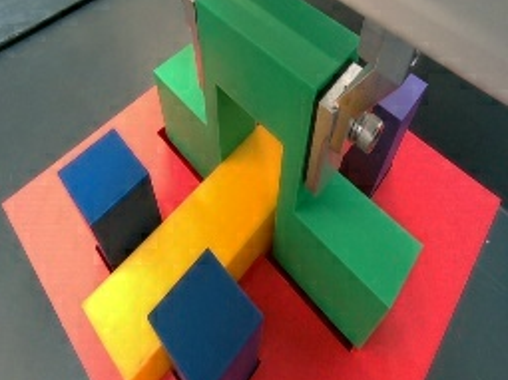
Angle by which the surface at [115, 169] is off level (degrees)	1
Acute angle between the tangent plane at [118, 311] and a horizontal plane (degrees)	1
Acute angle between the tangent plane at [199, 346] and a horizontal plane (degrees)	3
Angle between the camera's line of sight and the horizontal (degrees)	55
